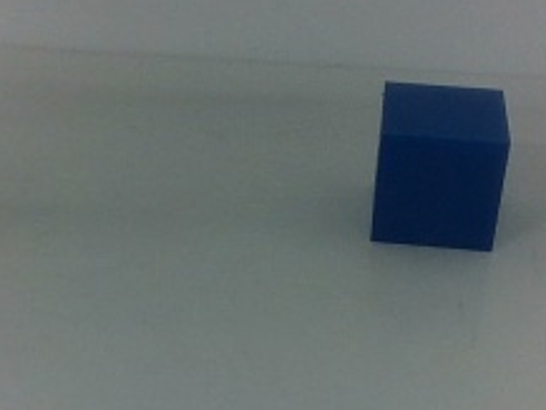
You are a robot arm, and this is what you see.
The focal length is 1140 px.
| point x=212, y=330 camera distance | 42.3 cm. |
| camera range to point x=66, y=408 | 38.0 cm. |
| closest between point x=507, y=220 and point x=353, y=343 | Point x=353, y=343. |
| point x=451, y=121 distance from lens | 45.5 cm. |
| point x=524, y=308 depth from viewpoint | 44.5 cm. |
